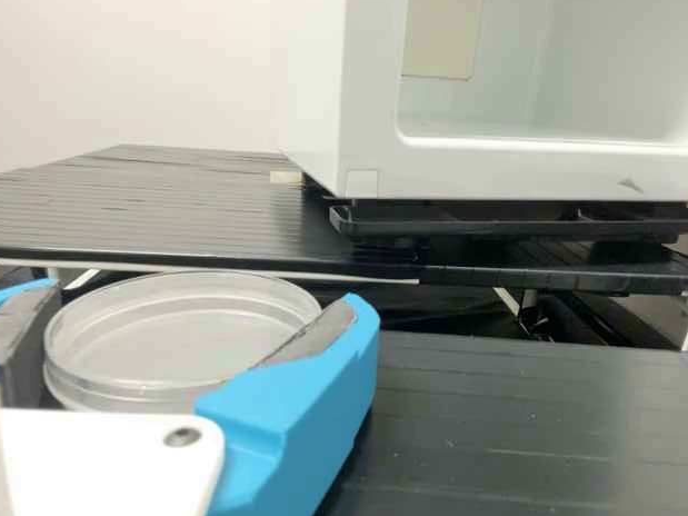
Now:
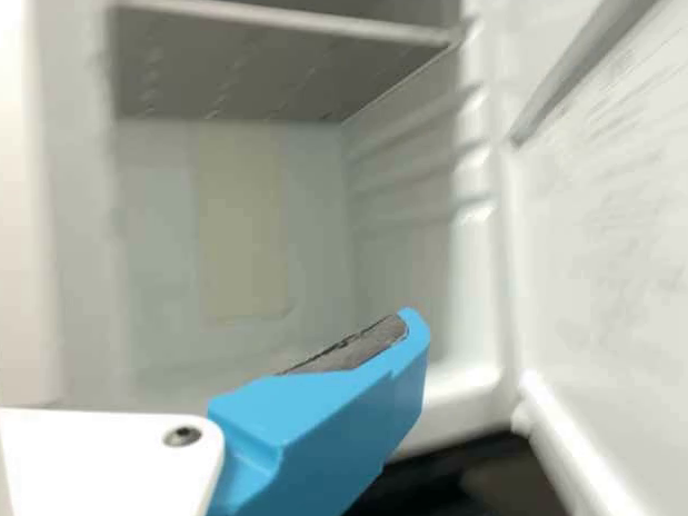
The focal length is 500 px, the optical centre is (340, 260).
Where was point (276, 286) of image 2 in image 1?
[467, 42]
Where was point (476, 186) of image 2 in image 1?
out of view
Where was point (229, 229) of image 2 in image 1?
out of view
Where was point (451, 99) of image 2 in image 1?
out of view
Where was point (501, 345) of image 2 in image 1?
out of view
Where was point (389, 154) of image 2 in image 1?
out of view
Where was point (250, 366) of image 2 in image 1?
[426, 124]
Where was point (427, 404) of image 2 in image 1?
[672, 156]
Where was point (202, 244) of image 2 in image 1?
out of view
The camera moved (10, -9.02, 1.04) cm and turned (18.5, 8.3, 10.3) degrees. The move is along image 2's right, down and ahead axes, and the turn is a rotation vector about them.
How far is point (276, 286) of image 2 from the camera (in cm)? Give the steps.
Same point in image 1: (467, 42)
Lens distortion: small
Corrected for the turn = (467, 42) rotated by (-18.5, -8.3, -10.3) degrees = (362, 207)
Parallax in x = 362 - 276 = 86 px
Pixels from centre = 362 - 340 = 22 px
Depth = (focal length * move right - pixels from centre * move ahead) / parallax = (500 * 10 - 22 * 1.04) / 86 = (5000 - 22.88) / 86 = 4977.12 / 86 = 57.9 cm
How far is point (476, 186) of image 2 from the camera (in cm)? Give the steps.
Same point in image 1: out of view, so can't triangulate
Depth ~ 39.4 cm
